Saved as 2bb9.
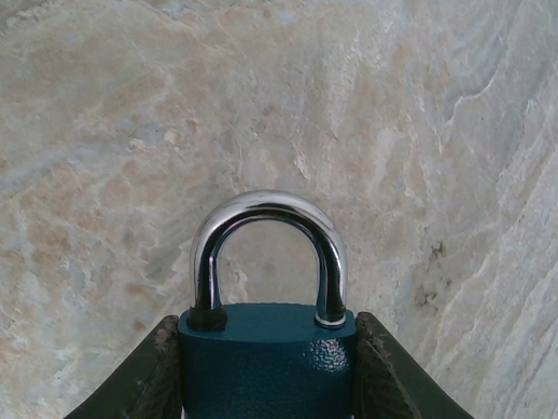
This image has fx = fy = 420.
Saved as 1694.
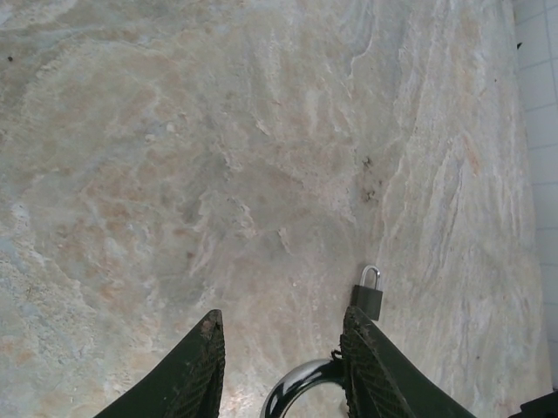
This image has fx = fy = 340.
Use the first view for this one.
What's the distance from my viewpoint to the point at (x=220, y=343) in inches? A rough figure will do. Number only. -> 3
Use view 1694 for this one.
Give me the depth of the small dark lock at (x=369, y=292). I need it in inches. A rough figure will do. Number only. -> 12
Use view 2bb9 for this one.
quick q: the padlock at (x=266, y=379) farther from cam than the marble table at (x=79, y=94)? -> No
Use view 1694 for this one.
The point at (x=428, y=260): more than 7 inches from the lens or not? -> Yes
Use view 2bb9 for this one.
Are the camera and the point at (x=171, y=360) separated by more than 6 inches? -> No
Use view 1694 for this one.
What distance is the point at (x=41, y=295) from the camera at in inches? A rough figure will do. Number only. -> 7
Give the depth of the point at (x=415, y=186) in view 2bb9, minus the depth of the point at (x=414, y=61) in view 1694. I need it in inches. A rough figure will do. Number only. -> -5
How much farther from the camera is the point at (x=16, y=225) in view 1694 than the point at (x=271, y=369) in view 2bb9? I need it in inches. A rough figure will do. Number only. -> 4
